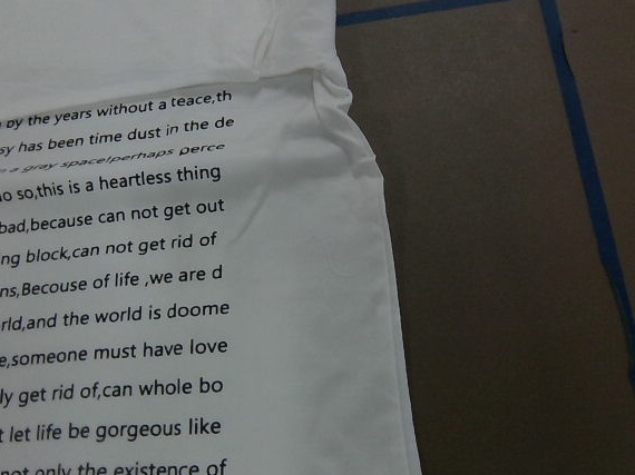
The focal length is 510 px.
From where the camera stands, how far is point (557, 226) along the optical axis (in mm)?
300

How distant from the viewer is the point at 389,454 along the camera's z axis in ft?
0.893

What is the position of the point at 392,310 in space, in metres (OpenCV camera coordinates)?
(0.043, 0.042, 0.296)

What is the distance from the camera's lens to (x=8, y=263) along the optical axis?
0.339 metres

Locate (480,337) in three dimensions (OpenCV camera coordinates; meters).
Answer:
(0.090, 0.056, 0.287)

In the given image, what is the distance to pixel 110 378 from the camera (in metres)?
0.306

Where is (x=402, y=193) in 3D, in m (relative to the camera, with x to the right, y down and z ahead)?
(0.053, -0.028, 0.320)

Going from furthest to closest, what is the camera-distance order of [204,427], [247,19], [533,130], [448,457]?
1. [247,19]
2. [533,130]
3. [204,427]
4. [448,457]

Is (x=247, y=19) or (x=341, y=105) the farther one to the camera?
(x=247, y=19)

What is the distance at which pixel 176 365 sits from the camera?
0.304 metres

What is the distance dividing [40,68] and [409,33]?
27.4 centimetres

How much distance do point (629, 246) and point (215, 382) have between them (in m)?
0.248

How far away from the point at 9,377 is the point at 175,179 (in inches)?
6.30

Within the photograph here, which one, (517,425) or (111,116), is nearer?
(517,425)

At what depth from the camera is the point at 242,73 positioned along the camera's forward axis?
36.2 centimetres

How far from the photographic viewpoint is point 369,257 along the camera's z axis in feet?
1.006

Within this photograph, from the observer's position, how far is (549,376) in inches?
10.86

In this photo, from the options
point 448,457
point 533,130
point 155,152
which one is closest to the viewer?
point 448,457

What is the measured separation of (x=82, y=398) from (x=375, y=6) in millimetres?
324

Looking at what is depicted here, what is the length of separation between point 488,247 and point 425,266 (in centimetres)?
3.8

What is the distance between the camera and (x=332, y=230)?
316 millimetres

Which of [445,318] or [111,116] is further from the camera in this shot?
[111,116]

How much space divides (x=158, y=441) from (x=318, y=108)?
0.734ft
